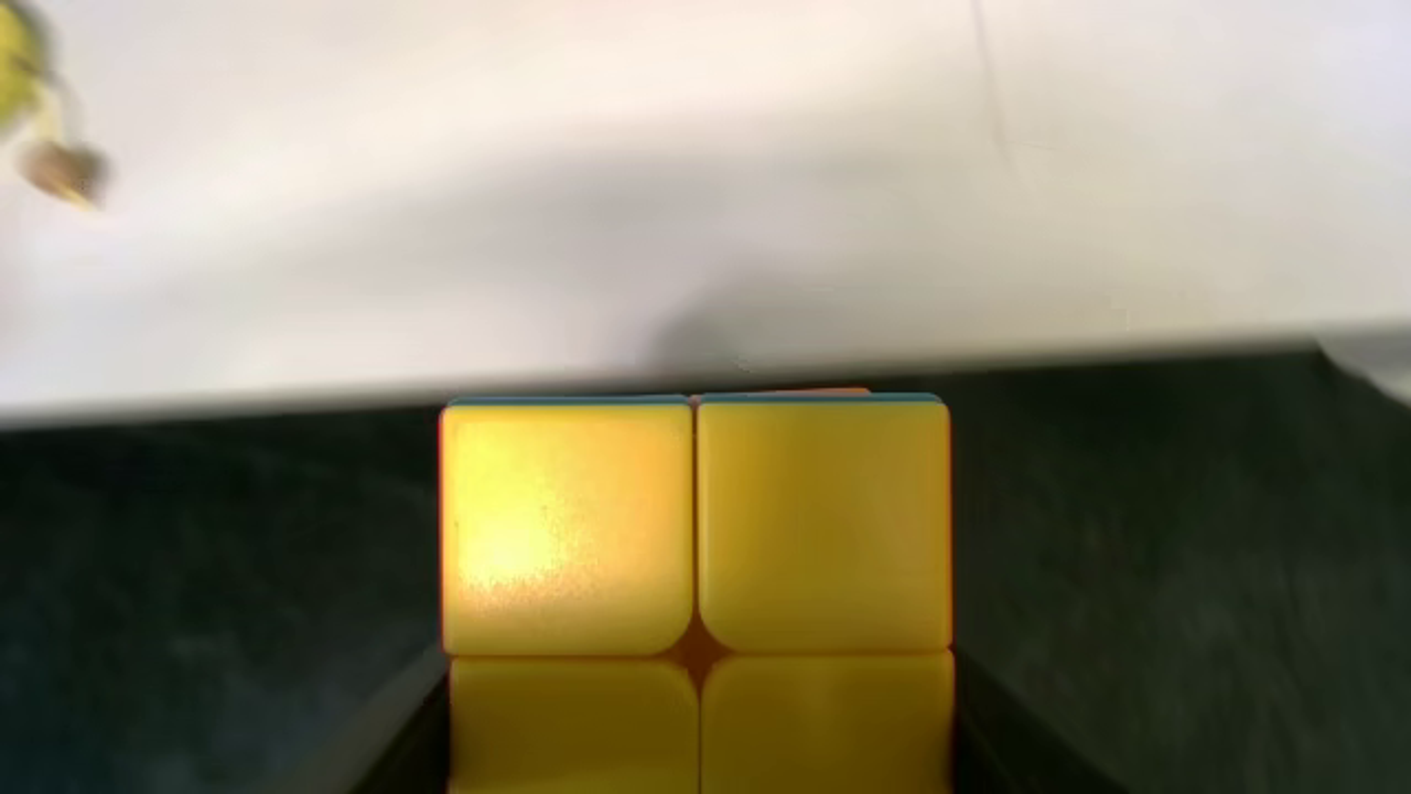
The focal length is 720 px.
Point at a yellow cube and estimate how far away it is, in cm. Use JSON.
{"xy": [565, 470], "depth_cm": 7.0}
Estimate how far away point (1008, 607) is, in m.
0.251
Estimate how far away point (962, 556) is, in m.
0.255
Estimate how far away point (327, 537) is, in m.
0.246
